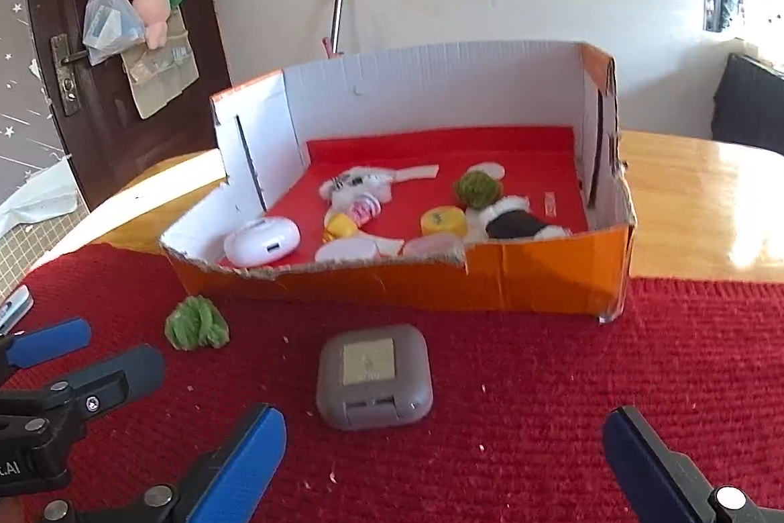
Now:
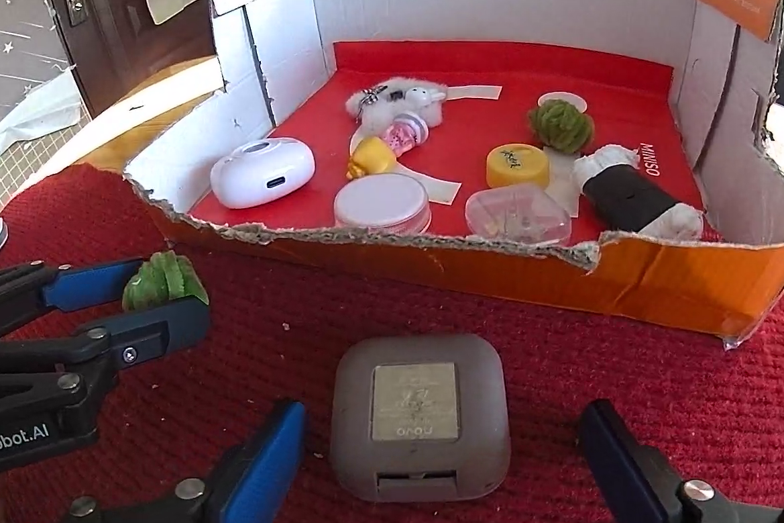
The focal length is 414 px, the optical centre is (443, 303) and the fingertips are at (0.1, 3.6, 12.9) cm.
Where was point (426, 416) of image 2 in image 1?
[375, 368]
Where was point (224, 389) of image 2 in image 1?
[244, 383]
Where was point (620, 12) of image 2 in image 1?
[525, 90]
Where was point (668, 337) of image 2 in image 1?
[552, 319]
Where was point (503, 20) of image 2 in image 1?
[437, 110]
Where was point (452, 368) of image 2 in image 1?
[391, 341]
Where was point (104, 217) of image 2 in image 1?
[127, 284]
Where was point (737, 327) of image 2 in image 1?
[601, 304]
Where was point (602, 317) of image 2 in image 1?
[500, 312]
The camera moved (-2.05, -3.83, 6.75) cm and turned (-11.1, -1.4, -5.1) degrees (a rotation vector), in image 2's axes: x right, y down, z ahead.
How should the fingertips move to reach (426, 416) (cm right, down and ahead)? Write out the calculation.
Same point in image 1: (375, 368)
Lens distortion: small
Without the rotation = (375, 368) rotated by (11.1, 1.4, 5.1) degrees = (384, 282)
Disparity in y = 282 − 416 = -134 px
Pixels from centre = 282 − 303 = -21 px
Depth = (focal length × move down − pixels from centre × move ahead) / disparity = (414 × (-3.83) − (-21) × 6.75) / (-134) = (-1585.62 − (-141.75)) / (-134) = -1443.87 / (-134) = 10.8 cm
Right of the camera = (x − centre x) × depth / focal length = (426 − 443) × 10.8 / 414 = -0.4 cm
Down from the camera = (y − centre y) × depth / focal length = (416 − 303) × 10.8 / 414 = 2.9 cm
From the fingertips = (right, down, depth) − fingertips = (-0.4, 2.9, 10.8) − (0.1, 3.6, 12.9) = (-0.5, -0.7, -2.1) cm
Is that point where the fingertips would close? maybe
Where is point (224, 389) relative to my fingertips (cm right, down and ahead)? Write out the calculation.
Same point in image 1: (244, 383)
Lens distortion: large, but it has little effect on this depth
Without the rotation = (244, 383) rotated by (11.1, 1.4, 5.1) degrees = (256, 284)
Disparity in y = 284 − 389 = -105 px
Pixels from centre = 284 − 303 = -19 px
Depth = (focal length × move down − pixels from centre × move ahead) / disparity = (414 × (-3.83) − (-19) × 6.75) / (-105) = (-1585.62 − (-128.25)) / (-105) = -1457.37 / (-105) = 13.9 cm
Right of the camera ≈ -8.3 cm
Down from the camera ≈ 3.3 cm
From the fingertips = (right, down, depth) − fingertips = (-8.3, 3.3, 13.9) − (0.1, 3.6, 12.9) = (-8.4, -0.3, 1.0) cm
Is that point where the fingertips would close? no
